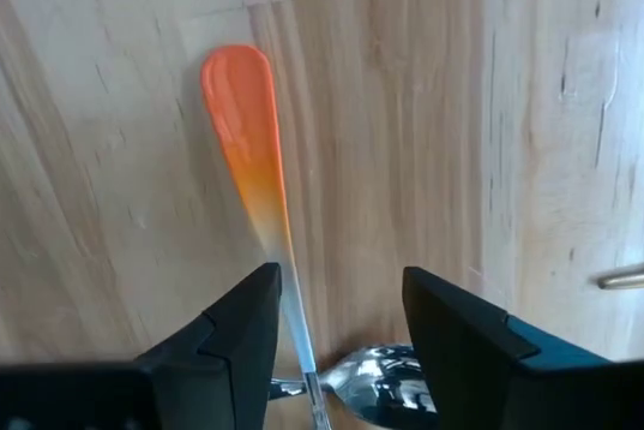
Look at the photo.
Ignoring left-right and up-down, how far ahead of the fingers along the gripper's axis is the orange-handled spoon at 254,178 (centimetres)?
0.7 cm
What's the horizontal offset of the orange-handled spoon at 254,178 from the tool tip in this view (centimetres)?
2.6 cm left
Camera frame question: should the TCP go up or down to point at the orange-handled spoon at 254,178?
up
